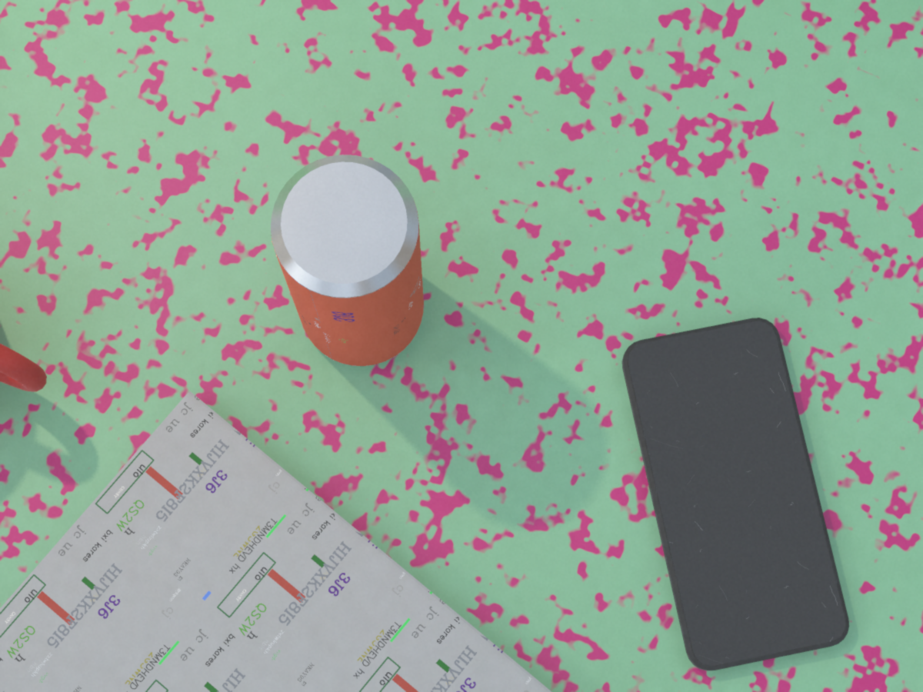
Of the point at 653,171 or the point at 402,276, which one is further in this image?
the point at 653,171

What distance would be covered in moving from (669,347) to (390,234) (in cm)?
17.1

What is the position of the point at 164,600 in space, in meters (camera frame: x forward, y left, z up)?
(0.711, 0.120, -0.103)

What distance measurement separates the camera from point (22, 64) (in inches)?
30.64

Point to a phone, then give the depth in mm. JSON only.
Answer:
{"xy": [734, 494], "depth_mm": 733}

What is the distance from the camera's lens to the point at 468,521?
2.422 ft

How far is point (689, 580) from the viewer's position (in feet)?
2.381

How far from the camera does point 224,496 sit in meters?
0.720

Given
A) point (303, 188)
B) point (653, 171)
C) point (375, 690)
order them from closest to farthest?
1. point (303, 188)
2. point (375, 690)
3. point (653, 171)

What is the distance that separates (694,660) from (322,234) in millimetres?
241

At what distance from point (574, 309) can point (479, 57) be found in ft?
0.400

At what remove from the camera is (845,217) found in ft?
2.515

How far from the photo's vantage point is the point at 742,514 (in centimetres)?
73.2

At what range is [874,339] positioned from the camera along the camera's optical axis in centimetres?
75.6

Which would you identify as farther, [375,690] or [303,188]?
[375,690]

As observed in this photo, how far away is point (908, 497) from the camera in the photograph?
2.434 ft

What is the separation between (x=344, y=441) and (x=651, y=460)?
0.424 ft

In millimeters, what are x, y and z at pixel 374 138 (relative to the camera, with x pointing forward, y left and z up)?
(772, 38, 91)
